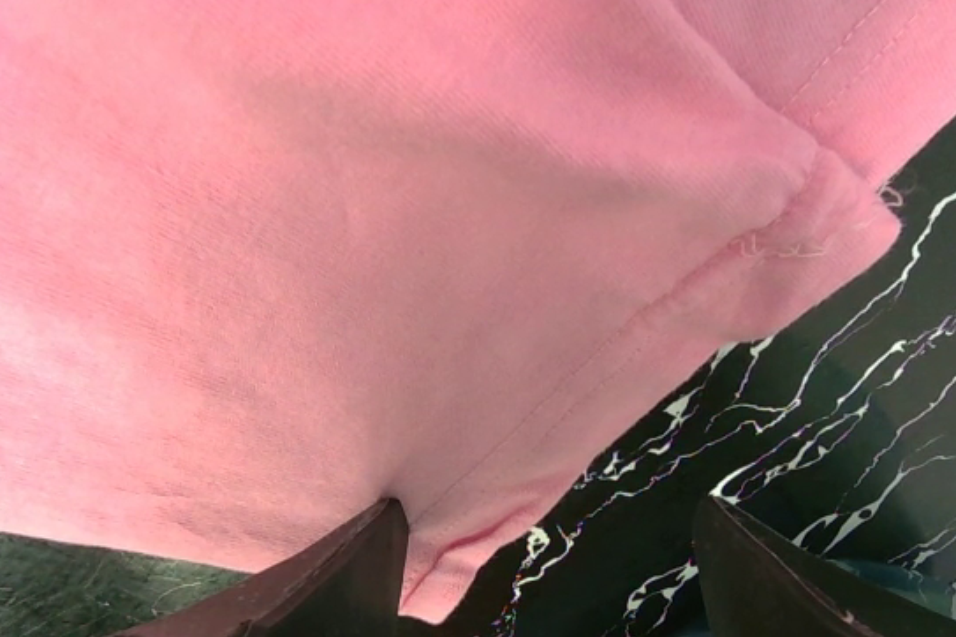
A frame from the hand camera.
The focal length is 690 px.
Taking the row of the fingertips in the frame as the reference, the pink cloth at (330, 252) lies above it.
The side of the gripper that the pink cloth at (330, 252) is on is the left.
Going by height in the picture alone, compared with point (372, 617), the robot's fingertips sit higher.
